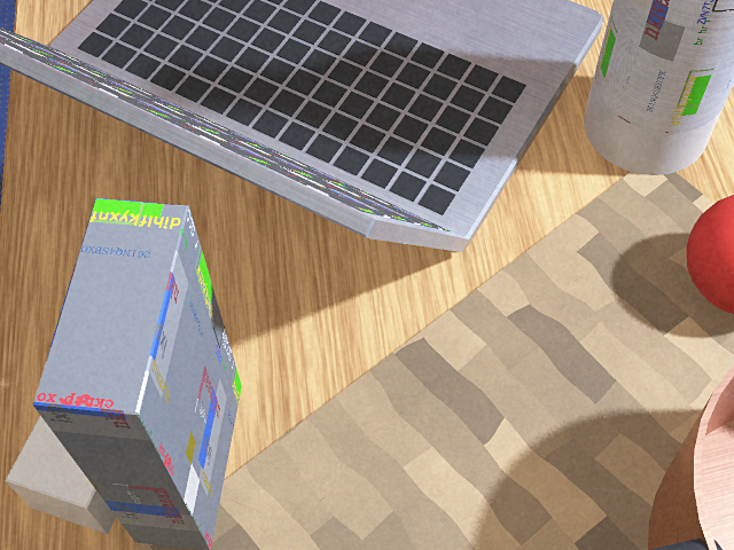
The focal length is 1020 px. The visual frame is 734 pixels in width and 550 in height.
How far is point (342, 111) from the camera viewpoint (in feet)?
2.035

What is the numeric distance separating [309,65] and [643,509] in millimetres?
332

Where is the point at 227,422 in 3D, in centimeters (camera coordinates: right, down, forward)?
(-7.0, 7.4, 50.7)

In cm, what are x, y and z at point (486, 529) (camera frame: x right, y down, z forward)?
(5.9, 12.5, 49.6)

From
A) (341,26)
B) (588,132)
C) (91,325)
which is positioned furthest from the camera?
(341,26)

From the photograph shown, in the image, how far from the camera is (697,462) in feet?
1.355

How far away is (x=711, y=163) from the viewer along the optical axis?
0.611 metres

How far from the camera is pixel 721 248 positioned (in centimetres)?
51.6

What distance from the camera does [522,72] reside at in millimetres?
634

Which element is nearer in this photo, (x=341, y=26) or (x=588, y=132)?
(x=588, y=132)

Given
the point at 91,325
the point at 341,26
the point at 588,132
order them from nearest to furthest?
the point at 91,325, the point at 588,132, the point at 341,26

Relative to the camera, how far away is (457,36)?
0.651m

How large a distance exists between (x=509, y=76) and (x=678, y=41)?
0.140 metres

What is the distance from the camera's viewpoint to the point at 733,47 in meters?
0.517

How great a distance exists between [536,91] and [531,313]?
0.498 ft

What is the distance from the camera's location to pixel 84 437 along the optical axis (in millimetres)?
374

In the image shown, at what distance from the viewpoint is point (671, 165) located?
0.597 metres

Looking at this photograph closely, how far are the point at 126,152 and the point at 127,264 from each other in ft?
0.850

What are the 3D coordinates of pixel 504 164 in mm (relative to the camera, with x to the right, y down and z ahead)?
(81, -65, 598)

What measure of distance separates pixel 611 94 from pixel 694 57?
0.061m

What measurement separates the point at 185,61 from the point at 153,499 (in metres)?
0.313
